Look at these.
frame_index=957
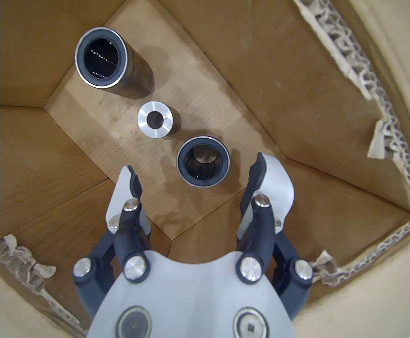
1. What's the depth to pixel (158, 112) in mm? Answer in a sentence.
I'd say 160mm.
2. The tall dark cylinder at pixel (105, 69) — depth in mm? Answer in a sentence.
The depth is 155mm.
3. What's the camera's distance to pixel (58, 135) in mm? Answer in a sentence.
That's 205mm.
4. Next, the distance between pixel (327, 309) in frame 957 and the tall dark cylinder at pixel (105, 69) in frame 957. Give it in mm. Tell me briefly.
Looks like 259mm.
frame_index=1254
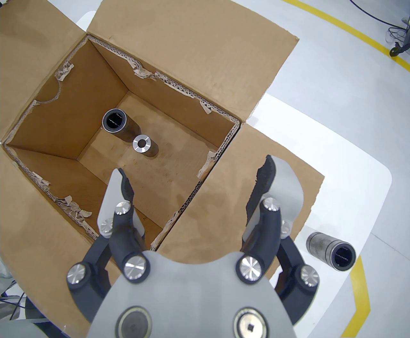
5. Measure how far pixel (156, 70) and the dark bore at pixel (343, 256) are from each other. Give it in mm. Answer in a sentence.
I'd say 449mm.
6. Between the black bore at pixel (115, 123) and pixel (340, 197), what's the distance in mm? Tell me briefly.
Somewhere around 518mm.
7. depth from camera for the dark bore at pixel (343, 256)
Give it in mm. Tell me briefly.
Roughly 253mm from the viewpoint.
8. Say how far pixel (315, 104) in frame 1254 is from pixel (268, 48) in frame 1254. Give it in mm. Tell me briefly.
About 1112mm, straight-line.
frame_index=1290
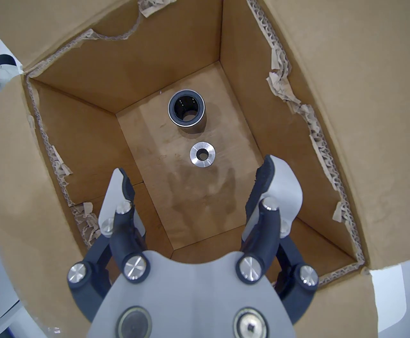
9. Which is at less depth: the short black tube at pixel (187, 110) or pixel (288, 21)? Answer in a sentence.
I'd say pixel (288, 21).
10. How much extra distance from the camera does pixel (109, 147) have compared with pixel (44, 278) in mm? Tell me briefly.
92mm behind.
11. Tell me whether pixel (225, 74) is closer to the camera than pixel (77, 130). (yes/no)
no
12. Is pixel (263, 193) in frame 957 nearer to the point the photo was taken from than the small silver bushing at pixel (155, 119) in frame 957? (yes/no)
yes
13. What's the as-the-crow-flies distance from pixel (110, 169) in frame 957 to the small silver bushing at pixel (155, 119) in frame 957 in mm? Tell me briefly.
Estimated: 119mm.
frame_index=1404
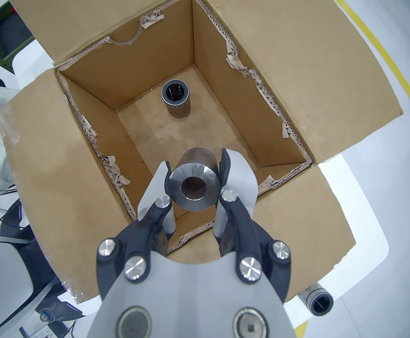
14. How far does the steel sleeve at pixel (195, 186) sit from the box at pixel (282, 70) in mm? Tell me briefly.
~183mm
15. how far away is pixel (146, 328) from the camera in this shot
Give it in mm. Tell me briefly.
Estimated at 43mm.
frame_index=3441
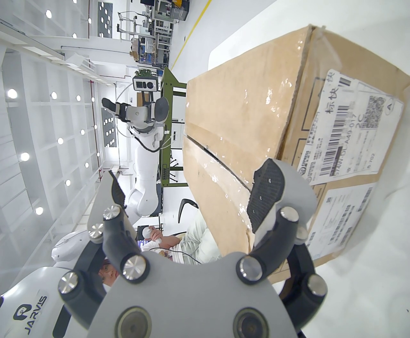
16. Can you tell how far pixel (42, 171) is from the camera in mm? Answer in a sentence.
It's roughly 4097mm from the lens.
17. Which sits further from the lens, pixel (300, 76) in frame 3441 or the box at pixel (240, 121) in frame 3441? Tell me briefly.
The box at pixel (240, 121) in frame 3441, I'd say.
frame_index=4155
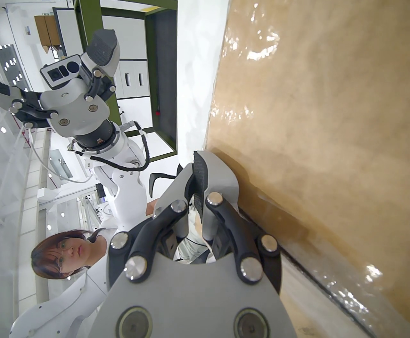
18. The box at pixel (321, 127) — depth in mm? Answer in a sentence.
I'd say 48mm.
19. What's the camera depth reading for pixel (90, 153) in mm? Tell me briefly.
About 230mm from the camera.
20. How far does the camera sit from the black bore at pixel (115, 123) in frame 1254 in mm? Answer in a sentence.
That's 326mm.
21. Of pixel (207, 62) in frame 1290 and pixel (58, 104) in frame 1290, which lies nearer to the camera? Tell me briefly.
Looks like pixel (58, 104) in frame 1290.
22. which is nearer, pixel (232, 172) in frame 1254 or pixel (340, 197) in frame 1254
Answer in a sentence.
That's pixel (232, 172) in frame 1254.
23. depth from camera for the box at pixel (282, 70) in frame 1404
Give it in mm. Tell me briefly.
Looks like 180mm.
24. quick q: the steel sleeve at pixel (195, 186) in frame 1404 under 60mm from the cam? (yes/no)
no
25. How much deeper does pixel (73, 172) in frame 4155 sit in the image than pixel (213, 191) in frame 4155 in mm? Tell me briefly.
Something like 5402mm.
